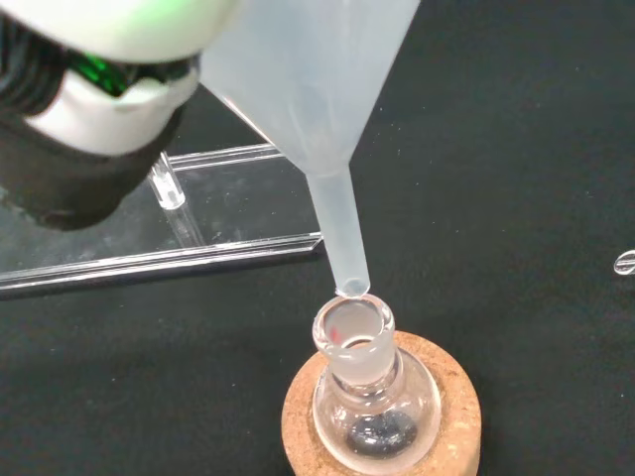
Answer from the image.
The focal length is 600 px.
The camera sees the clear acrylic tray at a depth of 0.375m.
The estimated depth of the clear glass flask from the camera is 0.216m.
